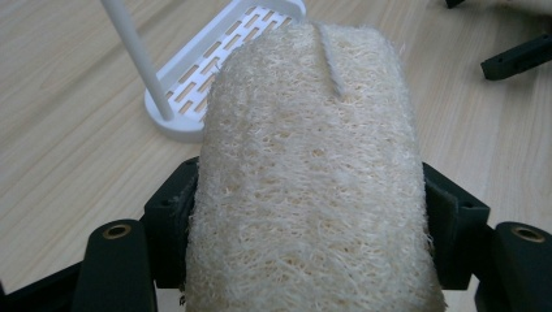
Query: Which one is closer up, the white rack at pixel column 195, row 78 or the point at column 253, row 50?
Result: The point at column 253, row 50.
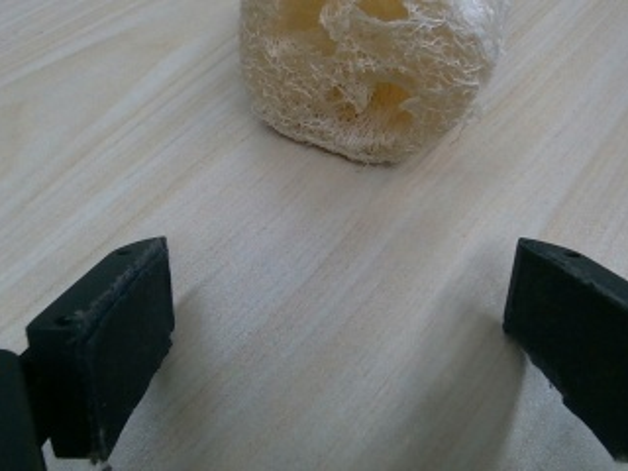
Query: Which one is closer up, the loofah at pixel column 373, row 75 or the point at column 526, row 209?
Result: The loofah at pixel column 373, row 75.
